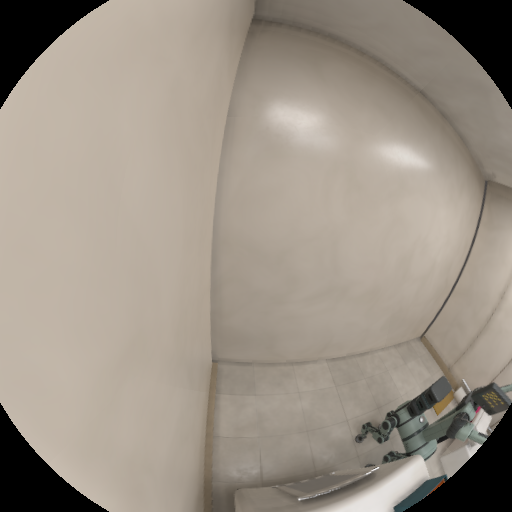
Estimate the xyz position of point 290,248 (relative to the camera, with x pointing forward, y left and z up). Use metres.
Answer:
(1.016, -0.200, 0.043)

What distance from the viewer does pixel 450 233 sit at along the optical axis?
3.426 feet

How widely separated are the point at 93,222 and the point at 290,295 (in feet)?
3.822

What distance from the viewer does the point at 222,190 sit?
852 millimetres

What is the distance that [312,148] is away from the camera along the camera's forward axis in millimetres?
774

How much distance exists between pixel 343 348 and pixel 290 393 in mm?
744

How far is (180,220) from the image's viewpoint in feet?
1.171

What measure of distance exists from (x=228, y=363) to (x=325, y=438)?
1.155 metres

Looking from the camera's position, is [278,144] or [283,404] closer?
[278,144]

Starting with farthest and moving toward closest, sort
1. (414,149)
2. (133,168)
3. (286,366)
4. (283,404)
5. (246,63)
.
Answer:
(286,366) → (283,404) → (414,149) → (246,63) → (133,168)

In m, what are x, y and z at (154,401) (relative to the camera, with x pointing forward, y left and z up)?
(0.207, 0.184, -0.263)

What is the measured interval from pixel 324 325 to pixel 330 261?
24.51 inches

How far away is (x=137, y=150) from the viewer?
0.144 m

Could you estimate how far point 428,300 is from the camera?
4.724 ft

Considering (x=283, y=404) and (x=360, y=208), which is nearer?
(x=360, y=208)

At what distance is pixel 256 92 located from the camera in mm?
626

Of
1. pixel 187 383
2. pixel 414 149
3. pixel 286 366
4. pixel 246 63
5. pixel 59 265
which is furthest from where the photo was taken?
pixel 286 366

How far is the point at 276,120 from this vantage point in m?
0.704

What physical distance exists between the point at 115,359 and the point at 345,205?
111.6cm

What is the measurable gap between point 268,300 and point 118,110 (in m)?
1.190

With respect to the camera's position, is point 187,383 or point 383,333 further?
point 383,333

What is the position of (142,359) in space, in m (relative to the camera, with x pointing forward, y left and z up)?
(0.197, 0.170, -0.155)

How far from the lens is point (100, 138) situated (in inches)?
3.27
